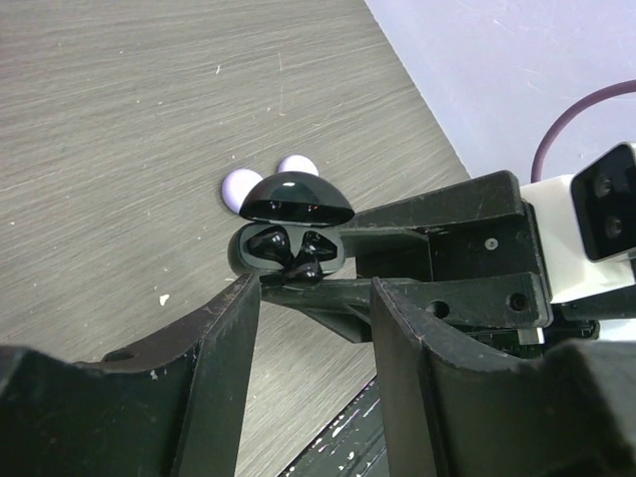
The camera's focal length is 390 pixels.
1. the depth at the spot at (515, 279)?
About 166 mm
2. the depth at the spot at (379, 323)?
About 126 mm
3. the depth at the spot at (193, 364)?
About 71 mm
